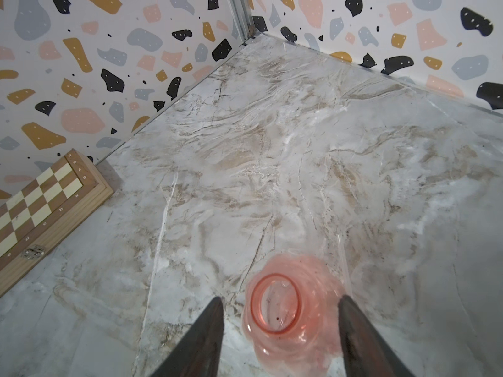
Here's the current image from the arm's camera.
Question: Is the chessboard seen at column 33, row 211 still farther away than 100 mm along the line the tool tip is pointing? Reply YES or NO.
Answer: YES

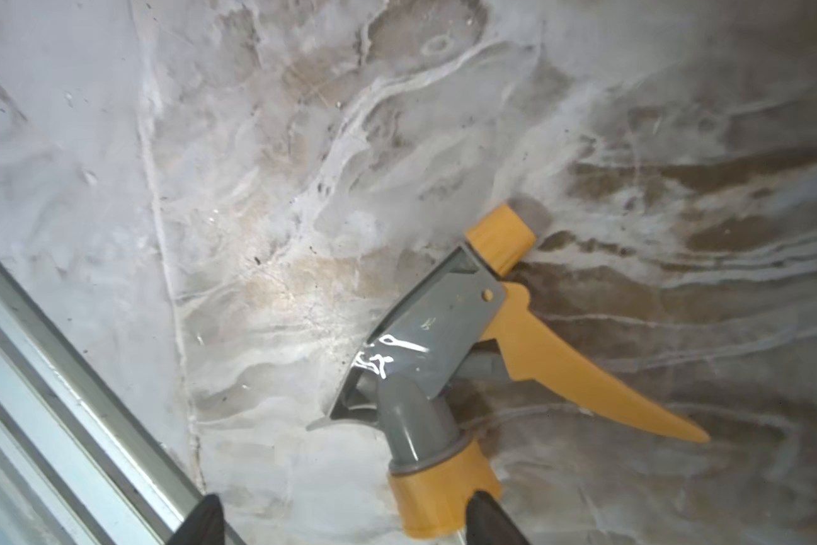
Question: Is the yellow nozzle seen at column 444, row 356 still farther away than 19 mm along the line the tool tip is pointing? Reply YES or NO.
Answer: YES

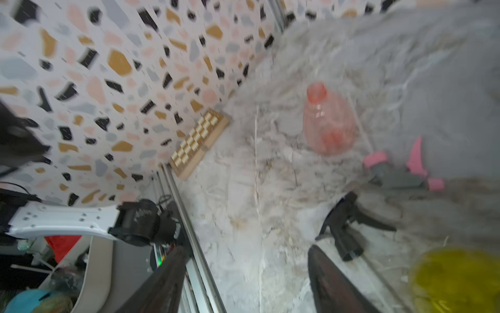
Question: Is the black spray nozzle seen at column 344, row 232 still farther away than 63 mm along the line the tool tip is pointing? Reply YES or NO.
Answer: YES

